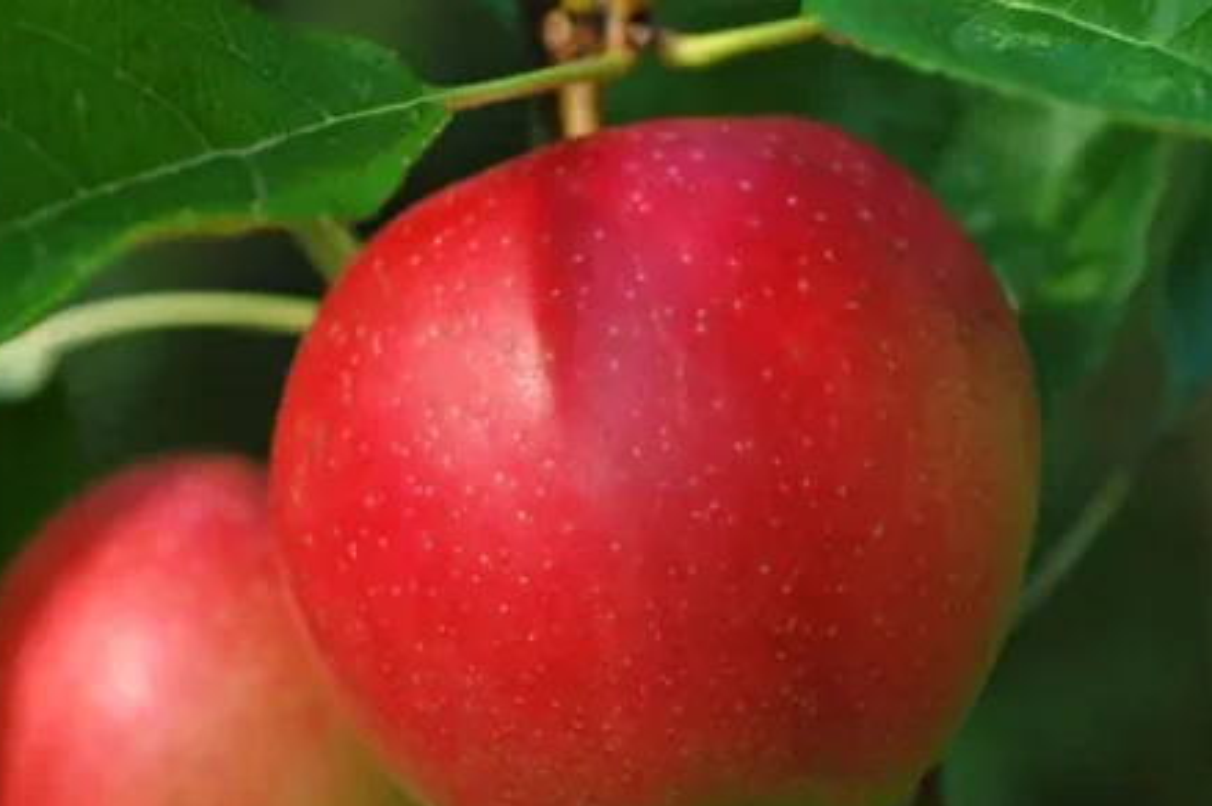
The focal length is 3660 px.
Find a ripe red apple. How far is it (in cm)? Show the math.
Location: (661, 489)
Edge pixels: (374, 738), (959, 230)
Apparent size = √((959 - 374)² + (738 - 230)²) = 775 px
True size ≈ 7.6 cm
Distance = focal length · true size / apparent size = 3660 · 7.6 / 775 = 35.9 cm
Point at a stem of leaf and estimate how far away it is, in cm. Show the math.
Location: (536, 81)
Edge pixels: (440, 100), (633, 59)
Apparent size = √((633 - 440)² + (100 - 59)²) = 197 px
True size ≈ 1.9 cm
Distance = focal length · true size / apparent size = 3660 · 1.9 / 197 = 35.3 cm
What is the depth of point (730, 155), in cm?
36.4
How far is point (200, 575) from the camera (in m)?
0.428
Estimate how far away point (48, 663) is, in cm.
42.7
